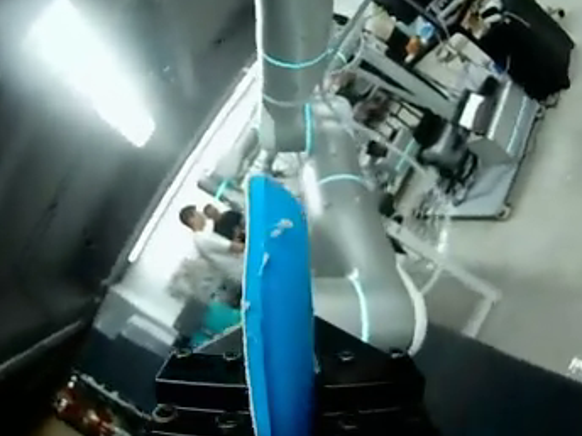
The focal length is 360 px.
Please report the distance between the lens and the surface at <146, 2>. about 91.2 inches
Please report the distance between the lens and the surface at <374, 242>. about 14.6 inches
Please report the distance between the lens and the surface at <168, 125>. about 159.5 inches
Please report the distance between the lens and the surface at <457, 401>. about 16.5 inches
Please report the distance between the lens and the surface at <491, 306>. about 54.2 inches
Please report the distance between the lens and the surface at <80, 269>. about 154.4 inches
